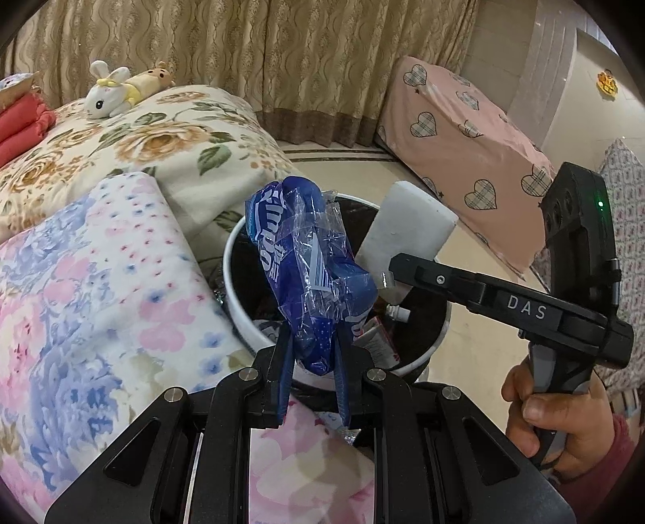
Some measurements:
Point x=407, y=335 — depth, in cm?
It's about 23.2 cm away.

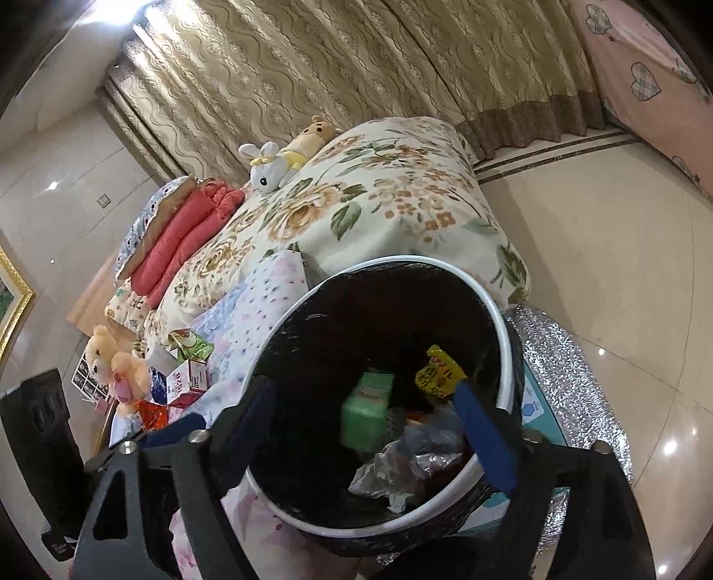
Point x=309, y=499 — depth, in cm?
It's about 15.3 cm away.

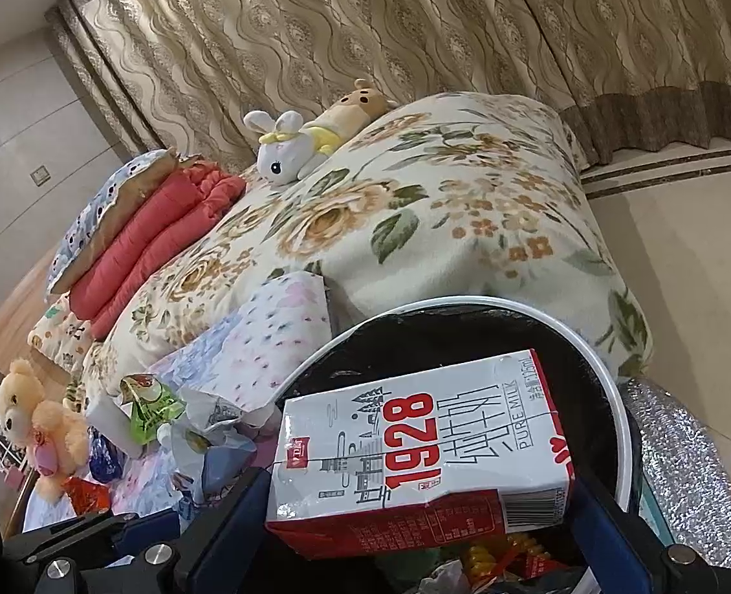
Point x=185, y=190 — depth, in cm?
It's about 93.9 cm away.

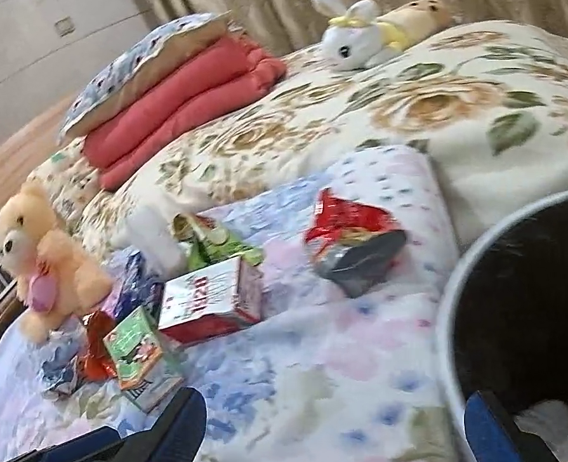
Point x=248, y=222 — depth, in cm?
It's about 44.3 cm away.

